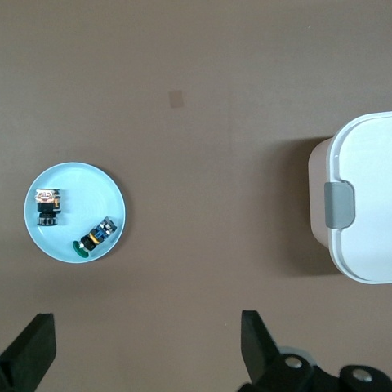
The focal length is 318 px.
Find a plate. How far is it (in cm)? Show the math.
Position in the image: (82, 192)
Edges: (24, 213), (125, 213)
Size in the image = 125 - 24 = 101 px
Real size ≈ 18.5 cm
Depth = focal length * real size / size in the image = 318 * 18.5 / 101 = 58.2 cm
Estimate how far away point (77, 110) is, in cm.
57.3
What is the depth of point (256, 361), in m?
0.123
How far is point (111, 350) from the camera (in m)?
0.614
